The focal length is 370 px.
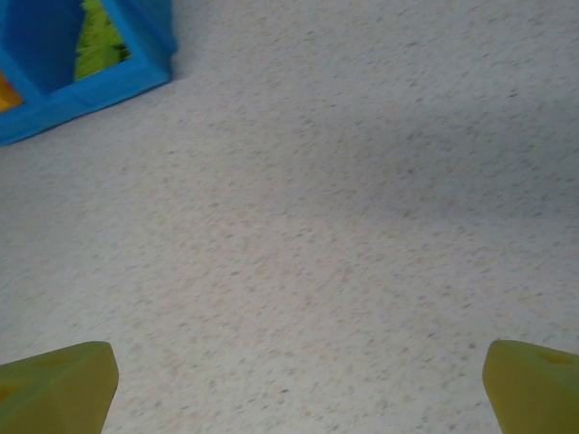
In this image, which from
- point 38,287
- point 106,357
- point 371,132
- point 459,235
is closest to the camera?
point 106,357

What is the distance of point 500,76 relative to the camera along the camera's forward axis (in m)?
0.31

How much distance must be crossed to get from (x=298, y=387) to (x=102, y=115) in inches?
15.84

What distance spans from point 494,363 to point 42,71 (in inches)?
20.69

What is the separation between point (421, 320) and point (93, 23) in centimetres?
51.8

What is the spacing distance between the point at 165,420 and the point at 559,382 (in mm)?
342

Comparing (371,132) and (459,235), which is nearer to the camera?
(459,235)

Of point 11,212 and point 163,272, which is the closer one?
point 163,272

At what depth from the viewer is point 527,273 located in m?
0.26

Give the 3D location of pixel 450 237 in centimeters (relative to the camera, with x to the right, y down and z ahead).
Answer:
(12.6, 1.6, 28.9)

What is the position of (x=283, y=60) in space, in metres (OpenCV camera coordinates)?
(-0.006, -0.166, 0.396)

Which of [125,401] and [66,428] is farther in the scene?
[125,401]

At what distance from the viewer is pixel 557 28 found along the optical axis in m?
0.30

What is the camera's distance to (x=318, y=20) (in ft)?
1.29

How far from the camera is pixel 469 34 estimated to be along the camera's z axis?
0.33m

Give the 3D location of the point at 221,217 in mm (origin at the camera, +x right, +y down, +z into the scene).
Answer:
(-66, 0, 368)

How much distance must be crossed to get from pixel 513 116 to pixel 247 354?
0.30 m

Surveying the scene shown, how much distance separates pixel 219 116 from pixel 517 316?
332mm

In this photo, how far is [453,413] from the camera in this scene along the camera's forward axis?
0.26 meters

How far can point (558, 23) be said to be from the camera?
12.04 inches

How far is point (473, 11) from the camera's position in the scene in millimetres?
336

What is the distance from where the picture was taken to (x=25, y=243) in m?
0.46

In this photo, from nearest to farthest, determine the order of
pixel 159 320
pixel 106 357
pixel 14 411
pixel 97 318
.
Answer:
pixel 14 411, pixel 106 357, pixel 159 320, pixel 97 318
